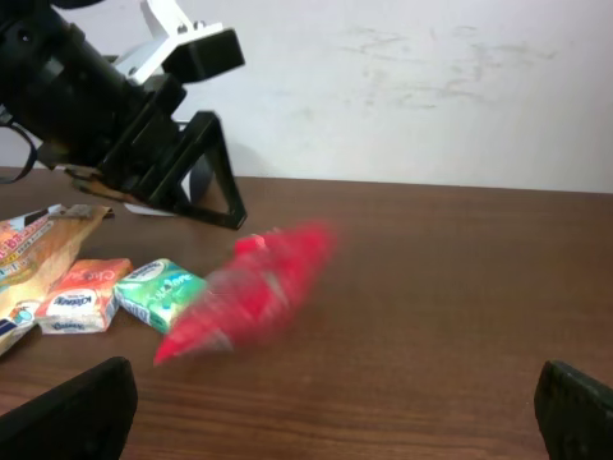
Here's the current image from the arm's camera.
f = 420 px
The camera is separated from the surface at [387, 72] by 55 centimetres.
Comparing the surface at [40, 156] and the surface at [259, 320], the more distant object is the surface at [259, 320].
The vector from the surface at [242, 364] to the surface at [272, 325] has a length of 5 centimetres.
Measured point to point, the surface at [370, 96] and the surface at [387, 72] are 4 centimetres apart.
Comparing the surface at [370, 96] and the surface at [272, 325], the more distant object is the surface at [370, 96].
